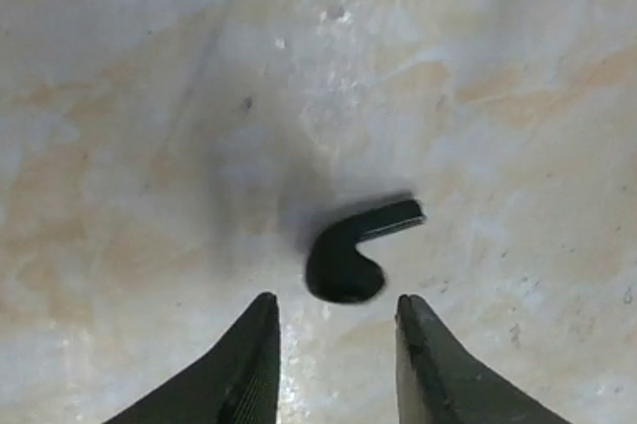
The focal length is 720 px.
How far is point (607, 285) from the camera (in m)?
0.21
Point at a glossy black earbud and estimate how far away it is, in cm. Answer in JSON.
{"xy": [345, 278], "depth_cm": 16.9}
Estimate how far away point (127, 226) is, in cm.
14.4
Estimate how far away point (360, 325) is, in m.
0.18
